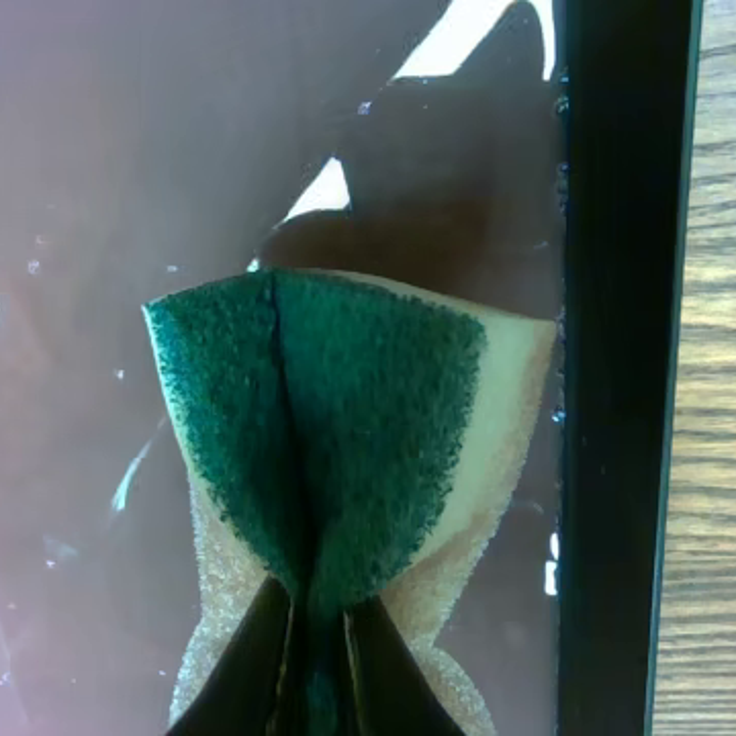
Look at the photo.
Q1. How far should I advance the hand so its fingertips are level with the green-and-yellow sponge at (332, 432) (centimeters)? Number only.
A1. 1.1

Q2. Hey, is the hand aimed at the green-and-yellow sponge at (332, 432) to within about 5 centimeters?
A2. Yes.

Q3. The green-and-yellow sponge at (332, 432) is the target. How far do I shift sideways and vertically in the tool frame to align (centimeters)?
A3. right by 0.3, up by 2.3

